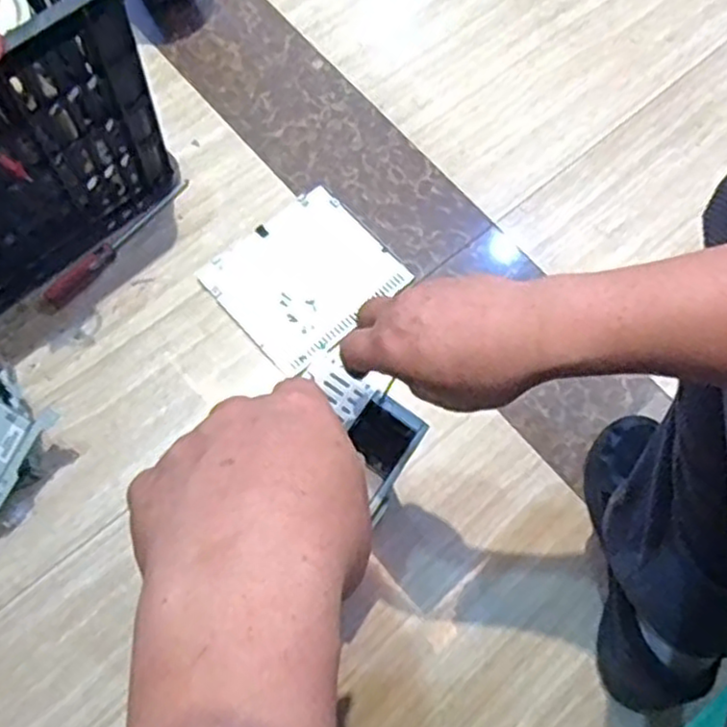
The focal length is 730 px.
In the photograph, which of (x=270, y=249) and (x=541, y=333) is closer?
(x=541, y=333)

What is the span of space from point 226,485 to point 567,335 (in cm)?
20.3

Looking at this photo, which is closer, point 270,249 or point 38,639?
point 38,639

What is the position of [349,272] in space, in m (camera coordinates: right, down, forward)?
(-0.015, -0.100, 0.805)

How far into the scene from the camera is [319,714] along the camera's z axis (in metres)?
0.189

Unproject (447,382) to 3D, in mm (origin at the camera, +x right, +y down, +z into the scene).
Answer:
(45, 10, 392)

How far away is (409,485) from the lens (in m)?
0.722

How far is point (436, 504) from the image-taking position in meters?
0.719

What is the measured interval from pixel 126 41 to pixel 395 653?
593 mm

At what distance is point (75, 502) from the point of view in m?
0.712

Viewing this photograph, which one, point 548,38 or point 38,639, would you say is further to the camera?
point 548,38

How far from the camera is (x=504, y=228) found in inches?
32.88

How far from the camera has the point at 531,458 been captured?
74.3 cm

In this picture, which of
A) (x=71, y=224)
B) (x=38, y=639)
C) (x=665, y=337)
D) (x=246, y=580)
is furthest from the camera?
(x=71, y=224)

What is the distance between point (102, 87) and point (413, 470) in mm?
456

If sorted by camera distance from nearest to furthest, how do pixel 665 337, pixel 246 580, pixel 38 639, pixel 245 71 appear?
1. pixel 246 580
2. pixel 665 337
3. pixel 38 639
4. pixel 245 71

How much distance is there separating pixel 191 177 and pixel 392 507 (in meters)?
0.437

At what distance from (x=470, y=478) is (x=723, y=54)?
0.644 metres

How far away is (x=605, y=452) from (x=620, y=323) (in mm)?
393

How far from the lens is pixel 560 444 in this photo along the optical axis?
747mm

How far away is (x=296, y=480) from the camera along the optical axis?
0.233m

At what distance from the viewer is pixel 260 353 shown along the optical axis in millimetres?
763

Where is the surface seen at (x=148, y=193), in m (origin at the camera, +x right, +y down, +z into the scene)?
(-0.238, -0.188, 0.810)
